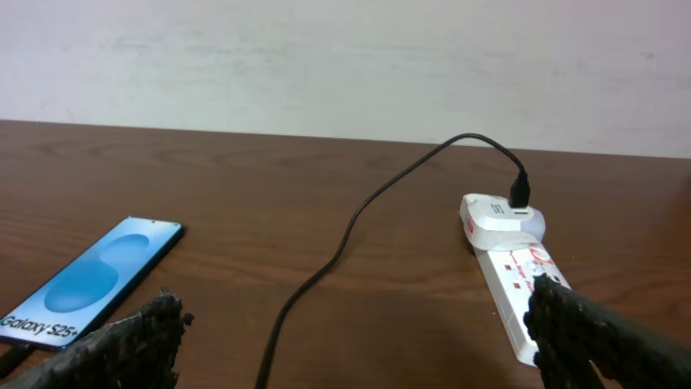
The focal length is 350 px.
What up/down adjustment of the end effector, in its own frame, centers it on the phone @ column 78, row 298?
Down by 0.129 m
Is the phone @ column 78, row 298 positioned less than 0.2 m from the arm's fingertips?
Nope
